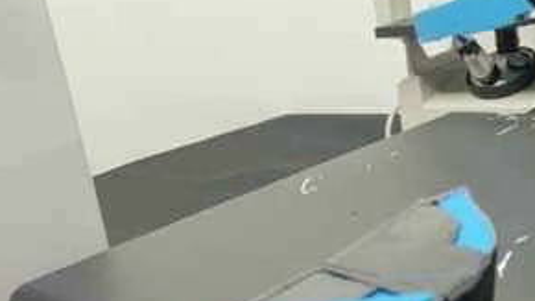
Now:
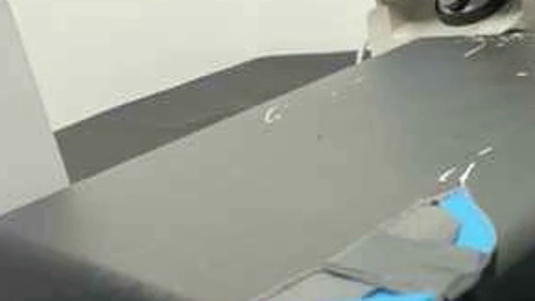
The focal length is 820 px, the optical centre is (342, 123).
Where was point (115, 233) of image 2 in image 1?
out of view
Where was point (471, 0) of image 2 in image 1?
[502, 75]
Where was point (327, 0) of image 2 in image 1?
[356, 65]
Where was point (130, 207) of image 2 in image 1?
[168, 275]
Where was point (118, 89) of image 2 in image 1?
[147, 141]
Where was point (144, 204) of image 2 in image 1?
[182, 272]
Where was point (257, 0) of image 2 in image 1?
[287, 60]
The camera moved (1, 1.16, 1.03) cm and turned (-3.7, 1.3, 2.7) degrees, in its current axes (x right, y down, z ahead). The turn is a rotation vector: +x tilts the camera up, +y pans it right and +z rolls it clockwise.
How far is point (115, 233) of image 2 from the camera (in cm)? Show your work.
Same point in image 1: out of view, so can't triangulate
Depth ≈ 35.1 cm
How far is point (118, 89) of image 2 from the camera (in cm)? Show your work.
Same point in image 1: (147, 141)
Lens distortion: small
Corrected for the turn = (147, 141) rotated by (3.7, -1.3, -2.7) degrees = (127, 98)
Disparity in x = 127 - 118 = 9 px, too small to triangulate
Depth ≈ 122.8 cm
